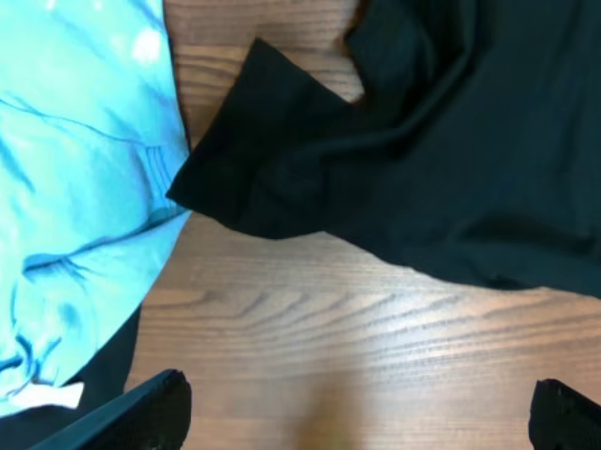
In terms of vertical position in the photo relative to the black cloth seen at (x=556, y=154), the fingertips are further down.
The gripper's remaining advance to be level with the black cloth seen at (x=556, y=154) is 201 mm.
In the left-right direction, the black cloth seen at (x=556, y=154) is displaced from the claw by 123 mm right.
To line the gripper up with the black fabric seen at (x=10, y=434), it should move 282 mm left and 218 mm down.
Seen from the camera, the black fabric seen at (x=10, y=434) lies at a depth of 343 mm.
